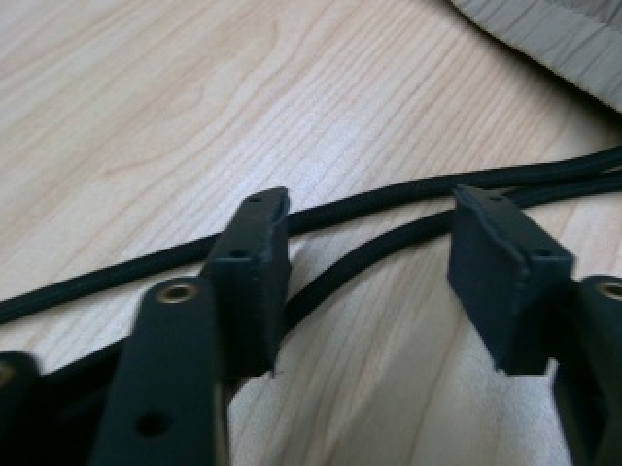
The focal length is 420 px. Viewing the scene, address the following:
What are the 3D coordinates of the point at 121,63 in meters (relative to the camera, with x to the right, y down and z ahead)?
(-0.065, -0.059, 0.151)

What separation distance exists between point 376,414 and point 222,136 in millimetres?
91

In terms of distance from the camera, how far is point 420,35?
145 mm

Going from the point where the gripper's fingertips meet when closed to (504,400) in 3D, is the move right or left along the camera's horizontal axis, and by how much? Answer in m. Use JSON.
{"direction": "right", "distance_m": 0.027}

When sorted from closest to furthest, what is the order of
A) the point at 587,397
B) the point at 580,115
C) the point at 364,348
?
the point at 587,397
the point at 364,348
the point at 580,115

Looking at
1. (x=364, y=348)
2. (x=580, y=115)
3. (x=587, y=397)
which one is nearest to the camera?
(x=587, y=397)

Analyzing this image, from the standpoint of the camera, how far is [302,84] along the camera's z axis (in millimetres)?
140

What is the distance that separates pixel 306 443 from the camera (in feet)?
0.31

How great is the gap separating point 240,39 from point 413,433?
0.14 m

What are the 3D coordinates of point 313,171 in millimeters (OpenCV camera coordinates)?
(1, -18, 125)

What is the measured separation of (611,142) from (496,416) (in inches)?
3.53

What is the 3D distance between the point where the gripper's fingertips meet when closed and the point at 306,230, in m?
0.02

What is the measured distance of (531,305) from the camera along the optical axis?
69 mm

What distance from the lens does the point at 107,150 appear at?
0.14 m

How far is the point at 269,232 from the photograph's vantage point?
3.19 inches

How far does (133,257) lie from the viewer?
11.9cm

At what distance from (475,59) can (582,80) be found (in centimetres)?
3.4

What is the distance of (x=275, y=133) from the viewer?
0.13 metres

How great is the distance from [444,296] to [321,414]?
4.2 cm

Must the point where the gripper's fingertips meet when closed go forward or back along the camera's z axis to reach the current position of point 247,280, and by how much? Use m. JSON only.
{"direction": "back", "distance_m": 0.038}

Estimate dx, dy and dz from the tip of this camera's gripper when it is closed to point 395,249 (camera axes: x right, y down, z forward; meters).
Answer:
(0.005, 0.002, 0.002)

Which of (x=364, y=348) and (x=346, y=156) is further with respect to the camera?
(x=346, y=156)

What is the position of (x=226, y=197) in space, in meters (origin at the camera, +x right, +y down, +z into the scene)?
(-0.024, -0.010, 0.124)

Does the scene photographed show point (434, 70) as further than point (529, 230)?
Yes

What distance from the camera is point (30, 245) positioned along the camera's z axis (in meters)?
0.12

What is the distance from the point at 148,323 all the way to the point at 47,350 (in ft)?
0.21

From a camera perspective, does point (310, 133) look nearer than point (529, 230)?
No
